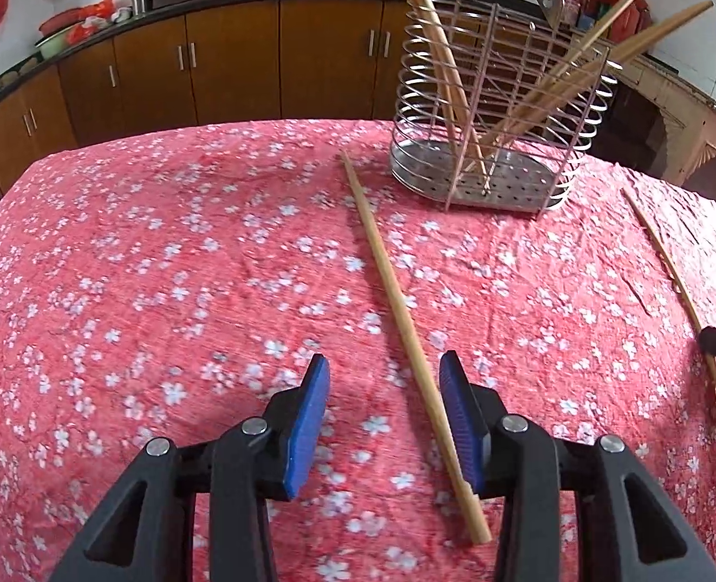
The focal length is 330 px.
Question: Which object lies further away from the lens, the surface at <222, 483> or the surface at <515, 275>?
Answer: the surface at <515, 275>

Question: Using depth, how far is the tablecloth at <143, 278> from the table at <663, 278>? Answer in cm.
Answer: 37.8 cm

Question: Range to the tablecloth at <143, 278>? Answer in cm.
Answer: 16.6 cm

